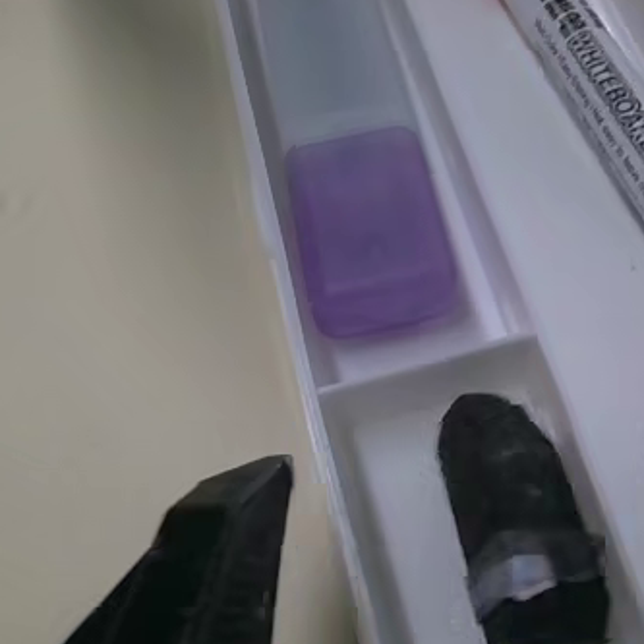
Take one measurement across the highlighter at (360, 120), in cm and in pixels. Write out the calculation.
Physical size: about 2.7 cm
Edges: (280, 140), (410, 109)
Apparent size = sqrt((410 - 280)^2 + (140 - 109)^2) = 134 px
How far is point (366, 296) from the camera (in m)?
0.131
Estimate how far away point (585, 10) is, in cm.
15.4
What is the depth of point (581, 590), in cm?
10.4
